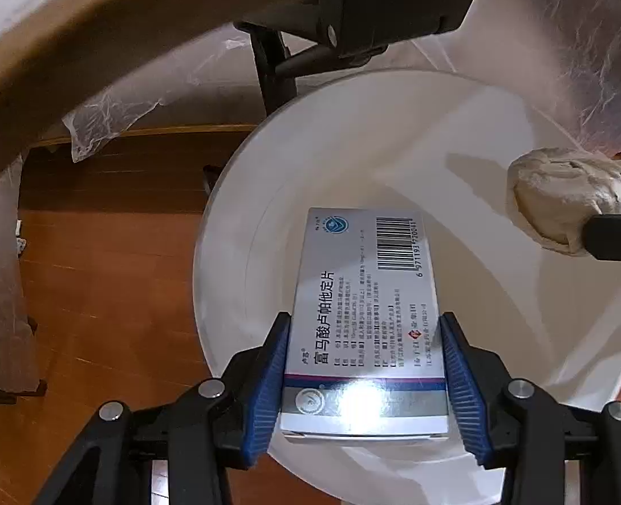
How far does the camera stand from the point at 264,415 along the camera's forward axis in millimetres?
79

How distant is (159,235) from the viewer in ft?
3.00

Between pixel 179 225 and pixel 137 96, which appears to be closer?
pixel 137 96

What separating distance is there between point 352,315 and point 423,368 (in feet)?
0.09

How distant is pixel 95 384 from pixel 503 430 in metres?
1.05

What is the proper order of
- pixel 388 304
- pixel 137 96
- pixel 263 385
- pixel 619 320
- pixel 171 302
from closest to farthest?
1. pixel 263 385
2. pixel 388 304
3. pixel 619 320
4. pixel 137 96
5. pixel 171 302

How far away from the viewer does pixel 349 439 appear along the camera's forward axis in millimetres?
85

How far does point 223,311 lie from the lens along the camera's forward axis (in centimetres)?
17.3

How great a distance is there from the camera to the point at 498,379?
0.245 feet

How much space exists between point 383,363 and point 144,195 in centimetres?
102.0

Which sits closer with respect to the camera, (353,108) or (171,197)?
(353,108)

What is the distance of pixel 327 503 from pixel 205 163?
0.97 meters

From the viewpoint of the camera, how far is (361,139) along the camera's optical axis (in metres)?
0.21

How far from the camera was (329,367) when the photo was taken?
0.311ft

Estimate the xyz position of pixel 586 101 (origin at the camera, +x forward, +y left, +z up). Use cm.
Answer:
(36.6, -40.5, 22.8)

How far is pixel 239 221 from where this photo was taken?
0.593 ft

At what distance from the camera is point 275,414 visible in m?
0.09

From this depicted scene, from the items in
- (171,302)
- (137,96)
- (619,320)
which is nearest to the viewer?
(619,320)

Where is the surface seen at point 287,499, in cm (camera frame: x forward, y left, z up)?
(72.1, 8.2, -61.6)

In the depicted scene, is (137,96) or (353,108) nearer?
(353,108)

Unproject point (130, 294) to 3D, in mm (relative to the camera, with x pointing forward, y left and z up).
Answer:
(872, 499, -118)

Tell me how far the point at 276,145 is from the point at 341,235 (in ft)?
0.27

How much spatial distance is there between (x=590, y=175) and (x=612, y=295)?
124mm
